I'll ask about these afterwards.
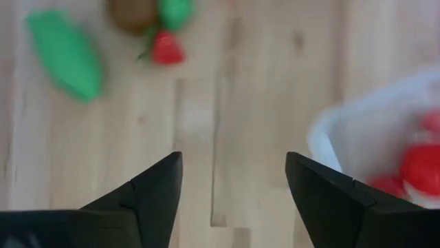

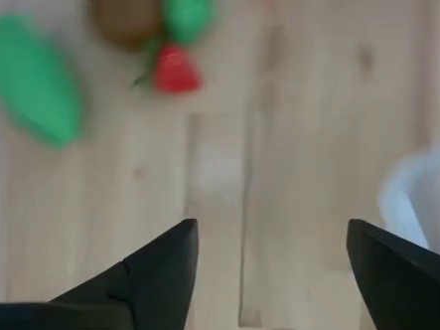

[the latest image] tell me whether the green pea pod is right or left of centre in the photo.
Left
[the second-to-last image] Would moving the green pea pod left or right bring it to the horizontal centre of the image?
Right
